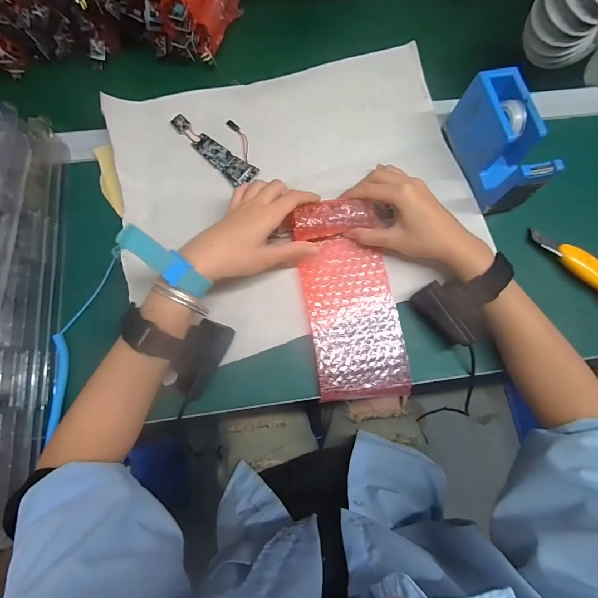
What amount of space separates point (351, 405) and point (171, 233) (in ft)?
1.28

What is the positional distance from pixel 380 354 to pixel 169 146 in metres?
0.33

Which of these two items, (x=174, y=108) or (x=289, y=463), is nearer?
(x=174, y=108)

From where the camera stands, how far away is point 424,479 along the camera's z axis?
1.549 feet

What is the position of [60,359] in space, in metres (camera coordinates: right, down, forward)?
(-0.235, 0.060, 0.330)

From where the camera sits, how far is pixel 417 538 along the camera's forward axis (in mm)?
352

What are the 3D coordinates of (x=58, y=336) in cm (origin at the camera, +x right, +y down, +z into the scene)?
(-24.0, 3.7, 33.3)

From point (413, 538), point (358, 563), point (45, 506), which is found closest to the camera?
point (45, 506)

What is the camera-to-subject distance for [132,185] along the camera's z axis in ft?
1.23

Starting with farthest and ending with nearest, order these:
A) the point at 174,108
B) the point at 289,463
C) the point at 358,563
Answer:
the point at 289,463 → the point at 174,108 → the point at 358,563

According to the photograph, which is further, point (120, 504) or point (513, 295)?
point (513, 295)

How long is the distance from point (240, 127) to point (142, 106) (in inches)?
4.39

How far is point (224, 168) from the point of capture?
38.7 cm

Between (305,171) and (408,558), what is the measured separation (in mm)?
397

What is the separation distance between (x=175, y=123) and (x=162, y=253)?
20.9 centimetres

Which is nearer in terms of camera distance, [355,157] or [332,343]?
[332,343]

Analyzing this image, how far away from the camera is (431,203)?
33.1cm

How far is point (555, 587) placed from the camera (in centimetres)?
21.1

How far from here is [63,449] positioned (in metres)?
0.27

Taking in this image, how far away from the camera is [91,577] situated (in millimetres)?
204

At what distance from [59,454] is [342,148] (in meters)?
0.42

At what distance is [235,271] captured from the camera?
0.955 feet

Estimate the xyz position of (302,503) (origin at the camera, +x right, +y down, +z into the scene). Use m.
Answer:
(0.005, 0.274, 0.448)
